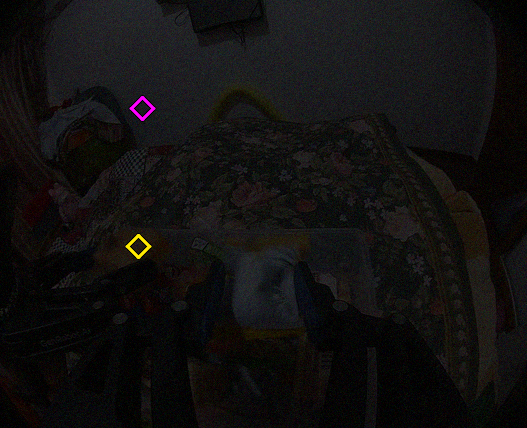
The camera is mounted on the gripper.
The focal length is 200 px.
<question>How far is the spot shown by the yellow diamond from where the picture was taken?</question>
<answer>Estimated at 14.8 centimeters.</answer>
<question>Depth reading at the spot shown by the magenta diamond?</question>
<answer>The depth is 113.7 centimeters.</answer>
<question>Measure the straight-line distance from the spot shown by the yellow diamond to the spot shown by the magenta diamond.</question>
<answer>147.6 centimeters or so.</answer>
